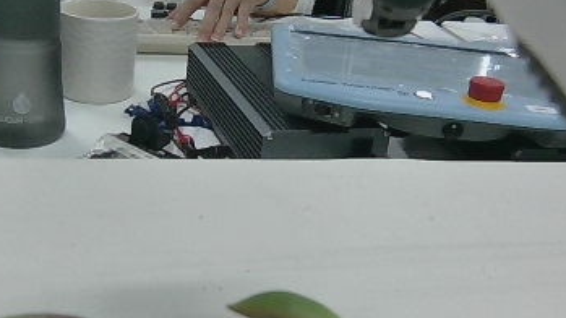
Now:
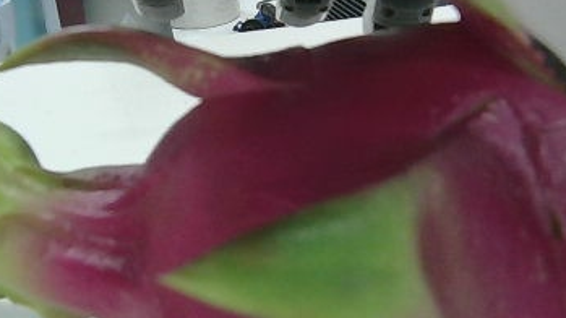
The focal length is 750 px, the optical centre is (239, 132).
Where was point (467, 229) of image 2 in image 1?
out of view
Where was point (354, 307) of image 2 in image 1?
out of view
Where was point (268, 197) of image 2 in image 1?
out of view
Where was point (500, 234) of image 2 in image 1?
out of view
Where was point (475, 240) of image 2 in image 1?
out of view
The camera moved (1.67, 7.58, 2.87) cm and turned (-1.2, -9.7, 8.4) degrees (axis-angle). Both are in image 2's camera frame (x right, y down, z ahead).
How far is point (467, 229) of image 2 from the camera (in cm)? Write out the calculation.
In image 1: out of view, so can't triangulate
Depth ≈ 10.7 cm
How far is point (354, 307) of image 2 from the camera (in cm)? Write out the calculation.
In image 1: out of view, so can't triangulate
Depth ≈ 9.9 cm
